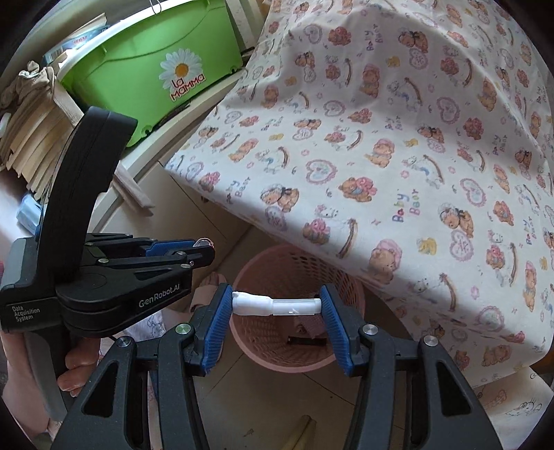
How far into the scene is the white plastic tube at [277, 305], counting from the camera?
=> About 4.7 inches
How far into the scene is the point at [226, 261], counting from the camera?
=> About 27.2 inches
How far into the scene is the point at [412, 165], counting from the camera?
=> About 6.9 inches
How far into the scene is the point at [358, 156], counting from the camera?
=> About 7.9 inches
